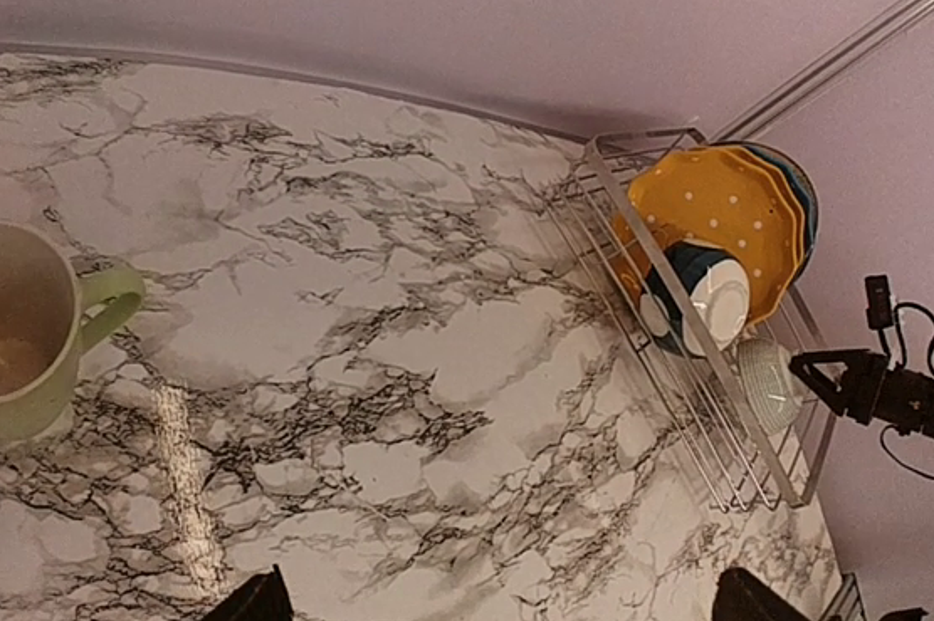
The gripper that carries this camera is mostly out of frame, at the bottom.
Prompt: Along the line the hand is pointing, how far ahead of the fingertips does the pale-green mug lie?
Options: 9cm | 21cm | 14cm
Response: 14cm

Prompt: left or right of the jaws: the pale-green mug
Options: left | right
Response: left

